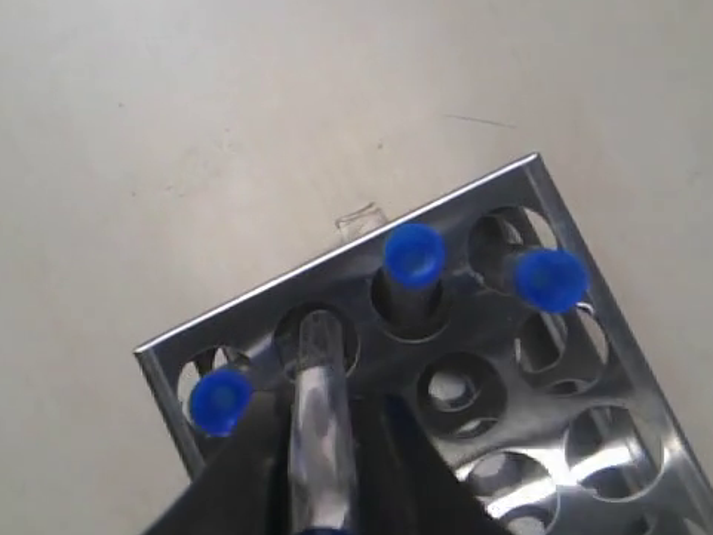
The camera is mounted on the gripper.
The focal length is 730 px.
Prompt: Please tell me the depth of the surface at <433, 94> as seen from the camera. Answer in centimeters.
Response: Approximately 26.2 cm.

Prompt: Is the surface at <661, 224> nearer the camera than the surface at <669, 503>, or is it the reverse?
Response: The surface at <669, 503>.

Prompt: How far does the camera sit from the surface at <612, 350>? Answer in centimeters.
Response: Approximately 17.2 cm.

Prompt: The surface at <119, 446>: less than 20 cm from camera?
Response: No.

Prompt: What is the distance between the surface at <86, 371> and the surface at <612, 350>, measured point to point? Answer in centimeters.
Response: Approximately 18.3 cm.

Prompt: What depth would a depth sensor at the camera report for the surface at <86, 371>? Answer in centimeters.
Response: Approximately 26.4 cm.

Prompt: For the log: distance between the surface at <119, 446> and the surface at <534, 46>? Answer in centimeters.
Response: Approximately 20.6 cm.

